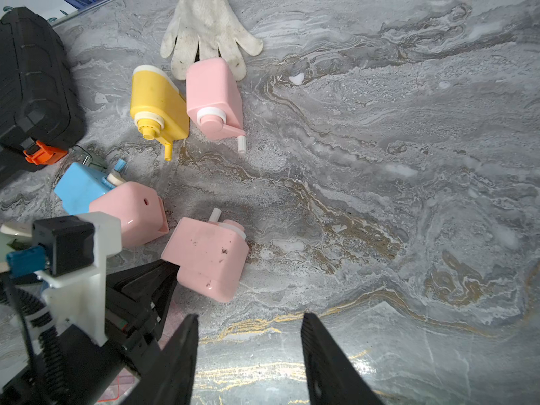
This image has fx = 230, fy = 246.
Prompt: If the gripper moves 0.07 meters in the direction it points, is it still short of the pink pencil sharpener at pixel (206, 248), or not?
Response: yep

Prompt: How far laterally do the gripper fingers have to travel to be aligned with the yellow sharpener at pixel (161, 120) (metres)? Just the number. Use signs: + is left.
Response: +0.120

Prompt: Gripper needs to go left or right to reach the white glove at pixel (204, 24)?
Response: left

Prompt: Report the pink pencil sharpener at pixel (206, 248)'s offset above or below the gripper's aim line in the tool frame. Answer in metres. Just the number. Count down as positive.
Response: +0.067

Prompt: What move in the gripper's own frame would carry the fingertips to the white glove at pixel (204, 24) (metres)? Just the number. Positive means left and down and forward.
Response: +0.079, -0.157, +0.373

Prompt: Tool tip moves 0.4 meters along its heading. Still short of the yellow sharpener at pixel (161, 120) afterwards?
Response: nope

